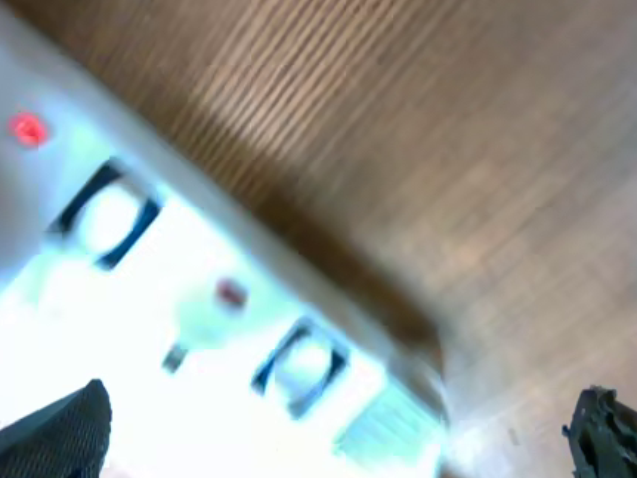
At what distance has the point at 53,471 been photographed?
80mm

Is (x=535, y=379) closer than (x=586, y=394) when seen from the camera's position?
No

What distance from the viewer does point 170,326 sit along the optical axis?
0.109 meters

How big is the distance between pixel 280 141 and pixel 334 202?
0.064 feet

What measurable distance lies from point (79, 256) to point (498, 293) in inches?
3.85

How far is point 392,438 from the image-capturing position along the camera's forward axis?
0.116 meters

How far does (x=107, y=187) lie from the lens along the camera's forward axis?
103 mm

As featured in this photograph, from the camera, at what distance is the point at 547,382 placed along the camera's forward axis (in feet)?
0.409

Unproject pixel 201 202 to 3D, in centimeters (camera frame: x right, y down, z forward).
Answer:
(-2.6, -0.8, 10.9)

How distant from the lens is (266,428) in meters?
0.114

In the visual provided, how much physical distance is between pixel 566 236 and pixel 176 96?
0.321ft

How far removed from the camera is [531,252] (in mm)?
113

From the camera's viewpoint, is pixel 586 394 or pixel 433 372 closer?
pixel 586 394

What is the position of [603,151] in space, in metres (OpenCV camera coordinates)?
(0.063, -0.019, 0.102)

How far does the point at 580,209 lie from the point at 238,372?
0.285 ft

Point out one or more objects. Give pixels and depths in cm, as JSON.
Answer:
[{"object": "small red light", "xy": [25, 128], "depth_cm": 10.1}]

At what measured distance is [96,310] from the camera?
108 mm
